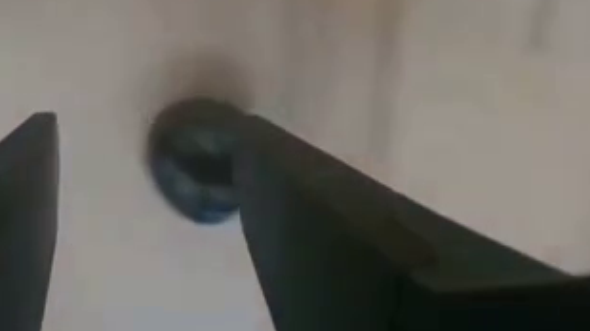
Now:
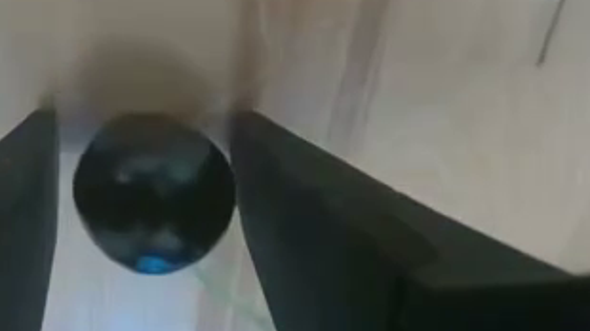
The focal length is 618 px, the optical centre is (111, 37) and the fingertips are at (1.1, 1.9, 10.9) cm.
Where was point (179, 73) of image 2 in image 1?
[237, 71]
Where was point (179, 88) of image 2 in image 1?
[238, 83]
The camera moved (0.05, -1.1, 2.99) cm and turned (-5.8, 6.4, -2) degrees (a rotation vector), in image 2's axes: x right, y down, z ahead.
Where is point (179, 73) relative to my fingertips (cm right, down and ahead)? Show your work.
In image 1: (237, 71)
Lens distortion: small
Corrected for the turn = (237, 71) rotated by (5.8, -6.4, 2) degrees = (166, 11)
Disparity in y = 11 - 73 = -62 px
Pixels from centre = 11 - 37 = -26 px
Depth = (focal length × move down - pixels from centre × move ahead) / disparity = (618 × (-1.1) - (-26) × 2.99) / (-62) = (-679.8 - (-77.74)) / (-62) = -602.06 / (-62) = 9.7 cm
Right of the camera = (x - centre x) × depth / focal length = (179 - 111) × 9.7 / 618 = 1.1 cm
Down from the camera = (y - centre y) × depth / focal length = (73 - 37) × 9.7 / 618 = 0.6 cm
From the fingertips = (right, down, depth) - fingertips = (1.1, 0.6, 9.7) - (1.1, 1.9, 10.9) = (0.0, -1.3, -1.2) cm
If I closed now, would that point be between the fingertips? maybe
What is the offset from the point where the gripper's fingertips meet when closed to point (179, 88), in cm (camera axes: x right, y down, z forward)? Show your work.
In image 1: (238, 83)
Lens distortion: small
Corrected for the turn = (238, 83) rotated by (5.8, -6.4, 2) degrees = (167, 23)
Disparity in y = 23 - 88 = -65 px
Pixels from centre = 23 - 37 = -14 px
Depth = (focal length × move down - pixels from centre × move ahead) / disparity = (618 × (-1.1) - (-14) × 2.99) / (-65) = (-679.8 - (-41.86)) / (-65) = -637.94 / (-65) = 9.8 cm
Right of the camera = (x - centre x) × depth / focal length = (179 - 111) × 9.8 / 618 = 1.1 cm
Down from the camera = (y - centre y) × depth / focal length = (88 - 37) × 9.8 / 618 = 0.8 cm
From the fingertips = (right, down, depth) - fingertips = (1.1, 0.8, 9.8) - (1.1, 1.9, 10.9) = (0.0, -1.1, -1.1) cm
If I closed now, would that point be between the fingertips? maybe
